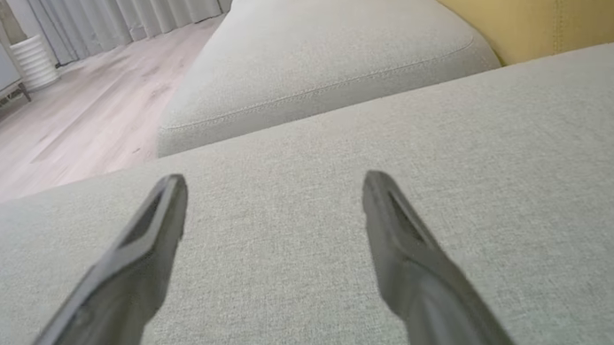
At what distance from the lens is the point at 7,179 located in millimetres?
1668

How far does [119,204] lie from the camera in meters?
0.405

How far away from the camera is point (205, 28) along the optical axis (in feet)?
10.628

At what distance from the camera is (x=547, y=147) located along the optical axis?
31.0 centimetres

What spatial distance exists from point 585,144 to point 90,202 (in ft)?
1.394

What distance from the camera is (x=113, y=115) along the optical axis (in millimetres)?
2009

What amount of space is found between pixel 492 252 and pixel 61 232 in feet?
1.168

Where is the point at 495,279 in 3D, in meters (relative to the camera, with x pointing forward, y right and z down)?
(0.231, 0.094, 0.054)

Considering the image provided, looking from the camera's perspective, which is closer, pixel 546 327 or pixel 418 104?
pixel 546 327

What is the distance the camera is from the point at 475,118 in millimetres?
366

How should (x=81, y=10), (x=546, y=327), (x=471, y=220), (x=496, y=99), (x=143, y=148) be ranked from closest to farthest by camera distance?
(x=546, y=327), (x=471, y=220), (x=496, y=99), (x=143, y=148), (x=81, y=10)

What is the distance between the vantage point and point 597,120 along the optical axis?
32.3 centimetres

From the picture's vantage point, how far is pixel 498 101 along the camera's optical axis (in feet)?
1.266

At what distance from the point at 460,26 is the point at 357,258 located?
1.807 feet

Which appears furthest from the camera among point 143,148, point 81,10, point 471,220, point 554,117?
point 81,10

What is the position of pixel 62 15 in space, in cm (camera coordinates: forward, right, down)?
(351.8, -210.0, -135.1)

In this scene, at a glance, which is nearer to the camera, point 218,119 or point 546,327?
point 546,327

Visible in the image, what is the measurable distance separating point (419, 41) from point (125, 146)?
4.221 feet

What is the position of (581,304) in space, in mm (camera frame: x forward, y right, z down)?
(210, 124, 60)

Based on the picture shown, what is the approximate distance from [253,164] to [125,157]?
1279mm

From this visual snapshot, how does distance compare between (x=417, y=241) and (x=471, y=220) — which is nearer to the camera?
(x=417, y=241)

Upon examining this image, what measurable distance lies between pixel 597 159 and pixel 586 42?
0.351 meters

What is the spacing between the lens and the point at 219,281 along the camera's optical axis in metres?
0.274
